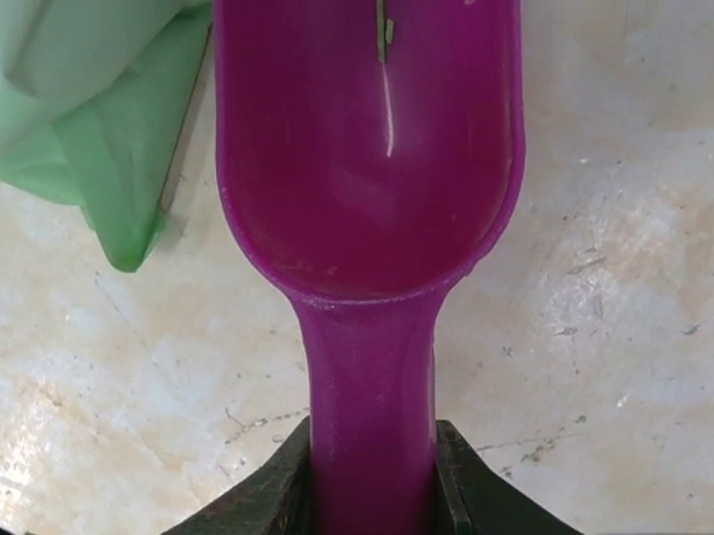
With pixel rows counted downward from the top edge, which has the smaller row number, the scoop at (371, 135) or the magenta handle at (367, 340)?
The scoop
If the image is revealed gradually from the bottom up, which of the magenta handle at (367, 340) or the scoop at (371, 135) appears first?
The magenta handle
